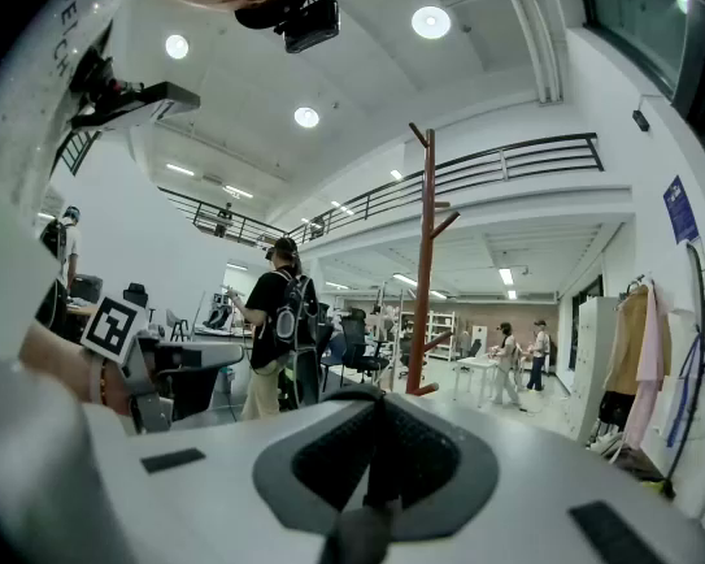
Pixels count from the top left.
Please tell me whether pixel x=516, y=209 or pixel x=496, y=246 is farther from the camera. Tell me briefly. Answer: Pixel x=496, y=246, it's more distant.
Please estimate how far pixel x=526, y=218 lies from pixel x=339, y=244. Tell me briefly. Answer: About 3.35 metres.
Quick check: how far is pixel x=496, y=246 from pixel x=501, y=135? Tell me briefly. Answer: roughly 1.93 metres
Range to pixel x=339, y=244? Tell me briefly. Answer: It's roughly 4.19 metres from the lens.
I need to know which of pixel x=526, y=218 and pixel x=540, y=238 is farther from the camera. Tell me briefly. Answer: The farther one is pixel x=540, y=238.
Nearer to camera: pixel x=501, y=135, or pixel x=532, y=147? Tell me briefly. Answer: Pixel x=532, y=147.
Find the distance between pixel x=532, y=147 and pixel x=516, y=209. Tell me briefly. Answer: Roughly 1.22 metres in a straight line.
